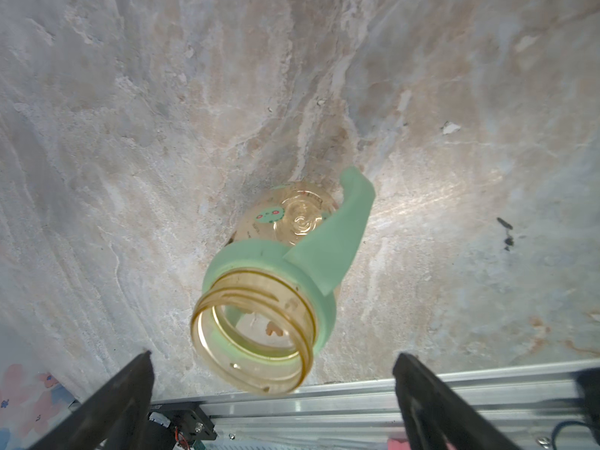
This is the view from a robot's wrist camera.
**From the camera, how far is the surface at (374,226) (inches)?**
7.3 in

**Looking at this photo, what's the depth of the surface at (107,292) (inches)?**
11.7 in

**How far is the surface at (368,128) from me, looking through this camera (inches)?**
6.3 in

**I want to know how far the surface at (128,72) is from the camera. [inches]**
7.0 in

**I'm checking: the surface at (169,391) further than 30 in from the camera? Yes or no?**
no

